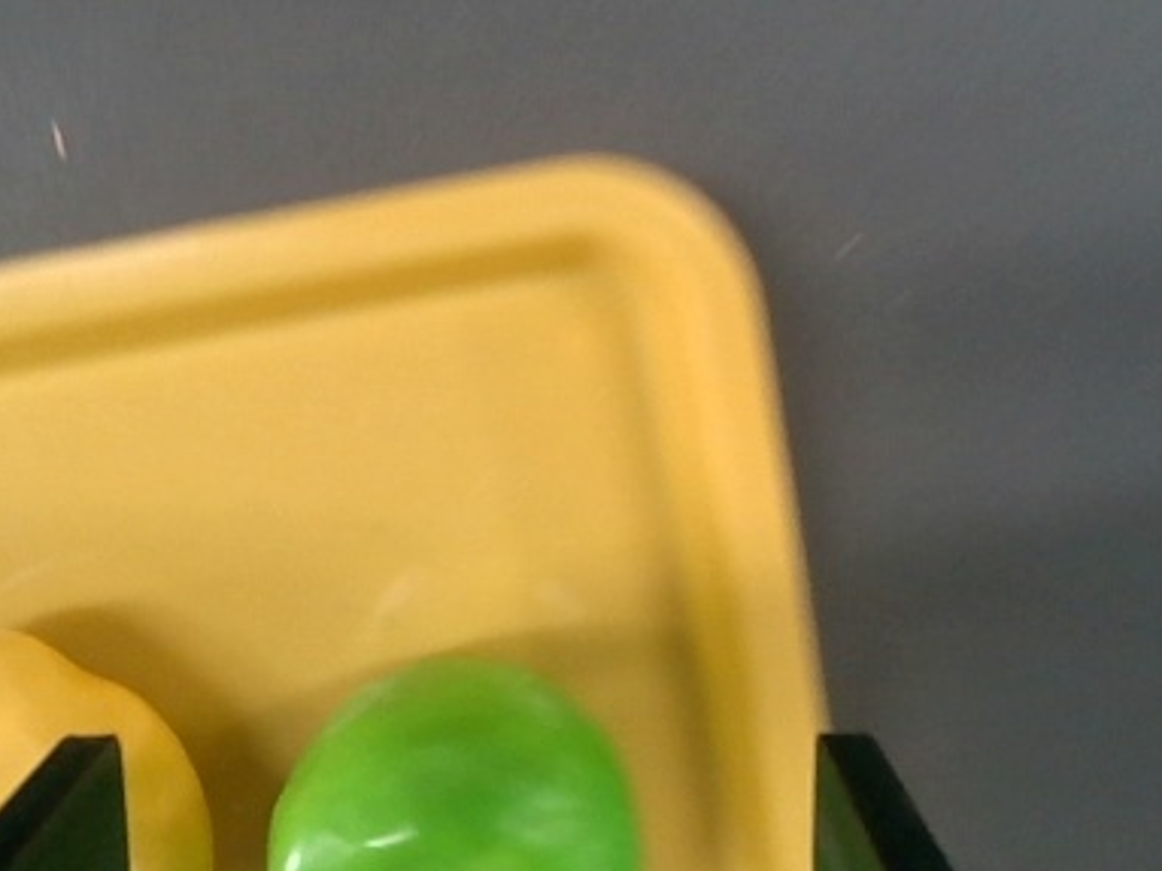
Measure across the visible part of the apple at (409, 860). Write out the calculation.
Actual span: about 7.2 cm
Opposite edges: (271, 860), (641, 860)
Span in pixels = 641 - 271 = 370 px
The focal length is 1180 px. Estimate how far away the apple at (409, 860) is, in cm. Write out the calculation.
Depth = focal length * actual span / span in pixels = 1180 * 7.2 / 370 = 23.0 cm
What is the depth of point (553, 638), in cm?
27.7
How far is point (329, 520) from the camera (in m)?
0.274
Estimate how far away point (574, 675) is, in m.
0.278
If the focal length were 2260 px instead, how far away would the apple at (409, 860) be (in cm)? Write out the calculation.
Depth = focal length * actual span / span in pixels = 2260 * 7.2 / 370 = 44.0 cm
